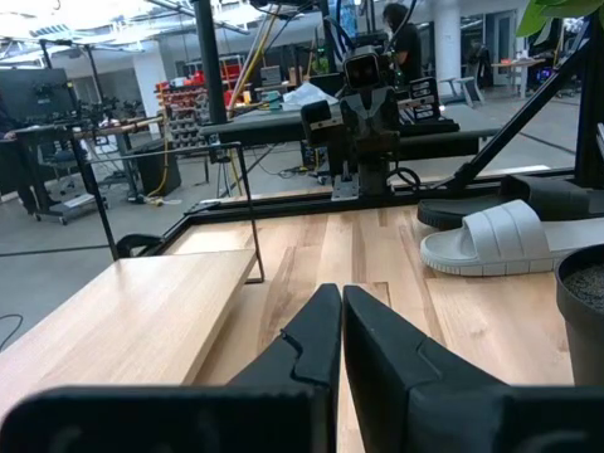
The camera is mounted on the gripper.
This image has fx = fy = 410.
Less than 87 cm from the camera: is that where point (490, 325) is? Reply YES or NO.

YES.

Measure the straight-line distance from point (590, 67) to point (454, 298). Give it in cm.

47.9

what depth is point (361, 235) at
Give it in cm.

60.6

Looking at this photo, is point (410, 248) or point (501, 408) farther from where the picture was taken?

point (410, 248)

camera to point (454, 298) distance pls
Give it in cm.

43.0

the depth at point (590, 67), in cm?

63.0

